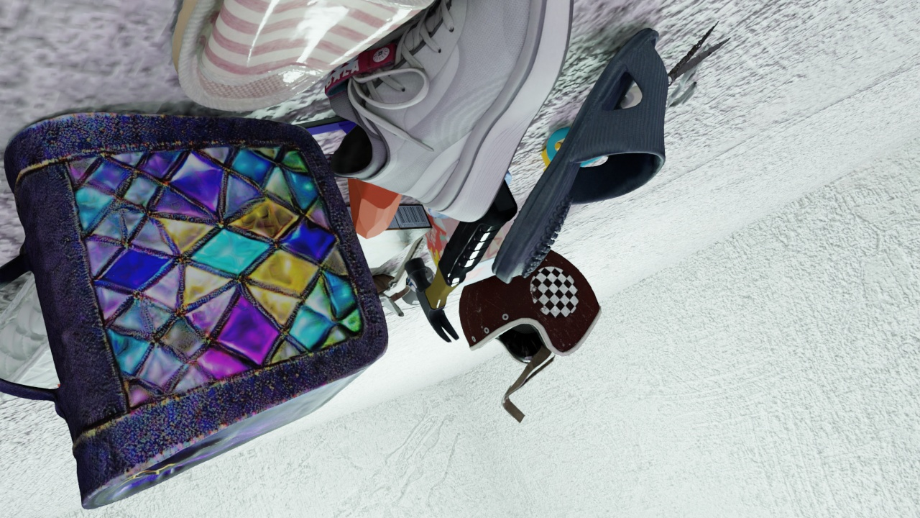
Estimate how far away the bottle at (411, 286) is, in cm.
102.3
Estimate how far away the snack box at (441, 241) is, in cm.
78.0
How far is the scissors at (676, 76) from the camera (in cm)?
65.7
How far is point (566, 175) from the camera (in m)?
0.51
